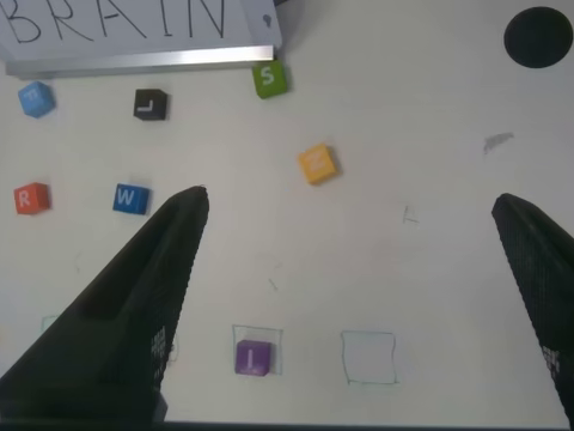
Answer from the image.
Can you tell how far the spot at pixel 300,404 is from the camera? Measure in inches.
14.6 in
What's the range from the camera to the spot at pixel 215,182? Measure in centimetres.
41.6 cm
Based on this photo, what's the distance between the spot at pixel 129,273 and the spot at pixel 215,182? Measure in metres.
0.332 m
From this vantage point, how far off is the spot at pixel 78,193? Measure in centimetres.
46.1 cm
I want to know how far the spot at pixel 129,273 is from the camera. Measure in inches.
3.5 in
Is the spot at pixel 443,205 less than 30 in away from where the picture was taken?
Yes
